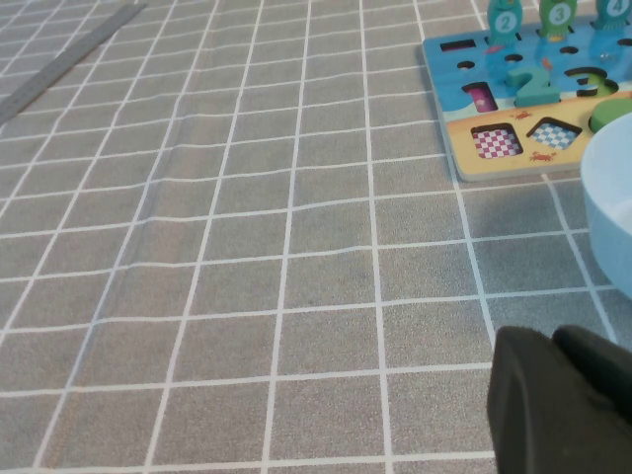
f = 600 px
between the spot at 57,392 and the spot at 208,24 which is further from camera
1. the spot at 57,392 2. the spot at 208,24

2.

Distance of the spot at 426,60 from the lens?
1. 45.4 centimeters 2. 31.3 centimeters

1.

Less than 50 centimeters from the camera: is that where the spot at 19,336 is?
1. No 2. Yes

2.

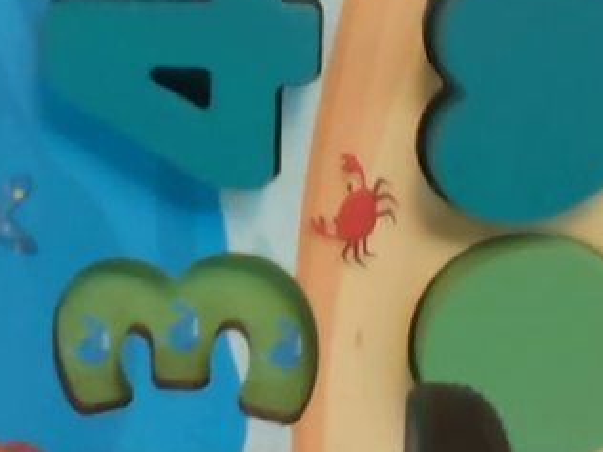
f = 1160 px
Distance of the spot at 363,92 from the lens?
1. 16.1 centimeters 2. 24.7 centimeters

1.

Less than 31 centimeters from the camera: is that where the spot at 25,250 is?
1. No 2. Yes

2.

